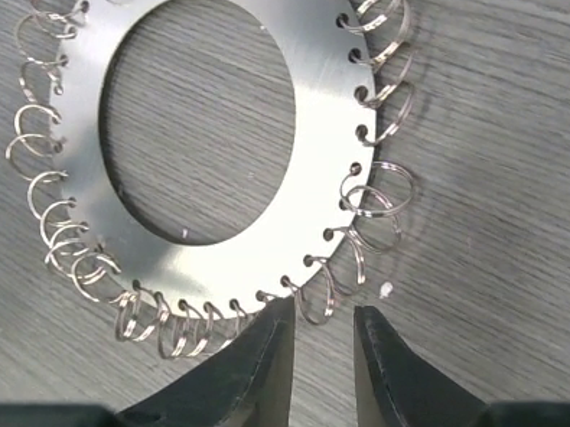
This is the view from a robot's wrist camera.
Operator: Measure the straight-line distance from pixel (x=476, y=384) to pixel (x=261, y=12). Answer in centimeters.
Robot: Roughly 13.7 cm
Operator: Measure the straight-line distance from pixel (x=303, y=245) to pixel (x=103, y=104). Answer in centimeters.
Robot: Roughly 10.3 cm
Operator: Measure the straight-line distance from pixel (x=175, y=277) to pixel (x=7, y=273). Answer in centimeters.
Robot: Roughly 9.9 cm
